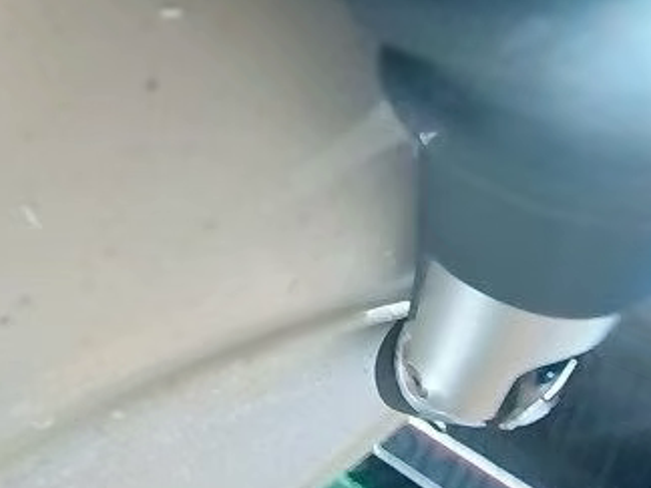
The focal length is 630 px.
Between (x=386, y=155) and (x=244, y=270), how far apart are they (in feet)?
0.108

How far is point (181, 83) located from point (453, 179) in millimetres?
46

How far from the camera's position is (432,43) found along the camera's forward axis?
86 mm

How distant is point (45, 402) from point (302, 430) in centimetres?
8.1

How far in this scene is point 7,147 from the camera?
0.088m

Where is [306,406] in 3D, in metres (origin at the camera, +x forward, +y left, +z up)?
(0.163, 0.005, -0.042)

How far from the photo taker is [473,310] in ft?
0.417

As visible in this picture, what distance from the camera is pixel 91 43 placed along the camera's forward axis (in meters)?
0.059

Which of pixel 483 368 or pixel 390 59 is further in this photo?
pixel 483 368

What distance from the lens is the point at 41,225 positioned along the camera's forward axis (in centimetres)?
9.6

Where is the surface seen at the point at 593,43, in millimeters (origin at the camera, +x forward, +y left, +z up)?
(80, -31, 24)

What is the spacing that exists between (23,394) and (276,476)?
10.7 centimetres

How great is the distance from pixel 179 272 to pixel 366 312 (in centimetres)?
4.5

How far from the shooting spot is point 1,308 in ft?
0.322

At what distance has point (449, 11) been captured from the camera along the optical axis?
0.081 meters

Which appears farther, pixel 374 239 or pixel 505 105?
pixel 374 239

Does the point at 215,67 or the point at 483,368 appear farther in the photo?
the point at 483,368

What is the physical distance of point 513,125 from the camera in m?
0.092

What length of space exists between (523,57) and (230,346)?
0.071 m

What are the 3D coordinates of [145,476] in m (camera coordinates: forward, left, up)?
(0.154, 0.045, -0.059)

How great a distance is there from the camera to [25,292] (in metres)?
0.099
